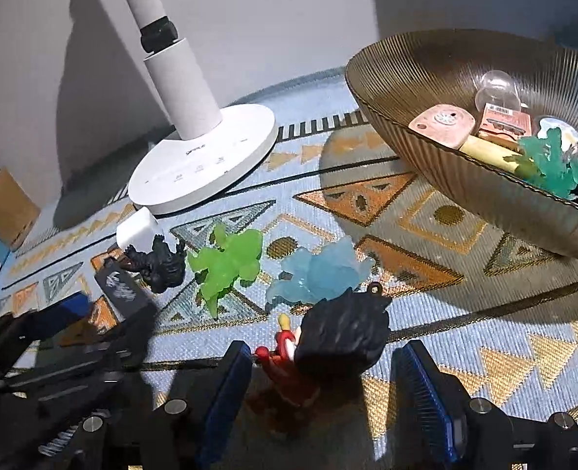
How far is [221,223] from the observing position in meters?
0.206

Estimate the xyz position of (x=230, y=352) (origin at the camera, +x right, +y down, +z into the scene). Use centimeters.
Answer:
(-2.2, 4.2, 10.1)

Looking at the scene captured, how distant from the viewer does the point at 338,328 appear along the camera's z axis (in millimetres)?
100

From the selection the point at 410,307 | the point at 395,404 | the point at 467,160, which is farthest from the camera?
the point at 410,307

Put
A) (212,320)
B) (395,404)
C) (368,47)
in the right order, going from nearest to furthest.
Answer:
(395,404)
(212,320)
(368,47)

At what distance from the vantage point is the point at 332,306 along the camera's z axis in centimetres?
10.8

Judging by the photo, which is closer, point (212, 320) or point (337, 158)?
point (212, 320)

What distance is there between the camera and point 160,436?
0.191 ft

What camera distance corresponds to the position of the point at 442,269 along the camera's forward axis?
5.28 inches

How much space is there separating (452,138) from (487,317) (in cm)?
10.6

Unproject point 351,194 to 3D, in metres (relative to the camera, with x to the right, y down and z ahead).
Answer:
(0.039, -0.026, 0.188)

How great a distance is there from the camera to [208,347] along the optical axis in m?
0.144

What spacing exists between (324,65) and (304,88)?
3.6 centimetres

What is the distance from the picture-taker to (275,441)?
10.4cm

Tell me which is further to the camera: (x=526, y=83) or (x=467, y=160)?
(x=526, y=83)

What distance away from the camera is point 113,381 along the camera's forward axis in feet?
0.316

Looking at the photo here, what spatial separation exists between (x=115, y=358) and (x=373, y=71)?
23.3 centimetres

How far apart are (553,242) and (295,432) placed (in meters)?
0.128

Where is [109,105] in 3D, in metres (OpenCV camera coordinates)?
(-0.239, -0.175, 0.321)

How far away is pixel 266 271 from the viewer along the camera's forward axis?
0.546 ft

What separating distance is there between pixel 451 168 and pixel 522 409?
101mm

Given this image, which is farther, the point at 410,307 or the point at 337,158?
the point at 337,158

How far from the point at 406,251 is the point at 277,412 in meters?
0.101
